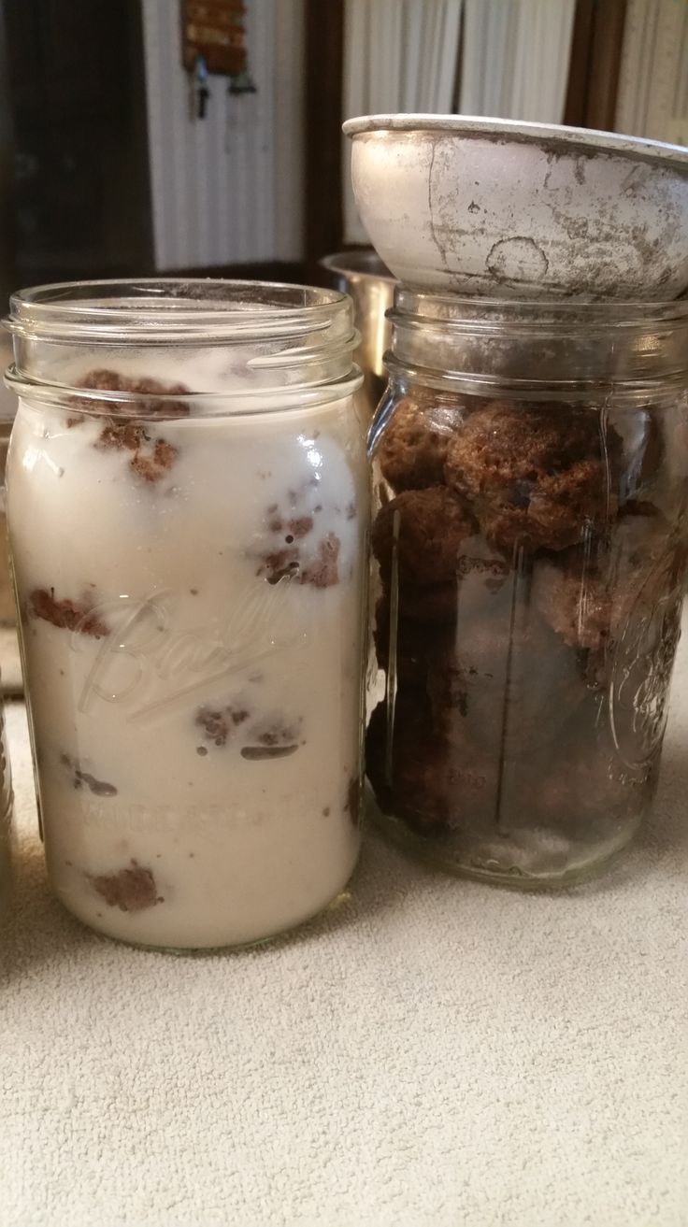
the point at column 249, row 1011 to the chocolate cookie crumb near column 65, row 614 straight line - 12 cm.
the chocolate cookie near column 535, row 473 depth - 42 cm.
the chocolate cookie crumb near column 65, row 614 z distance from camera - 40 cm.
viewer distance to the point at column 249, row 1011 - 42 cm.
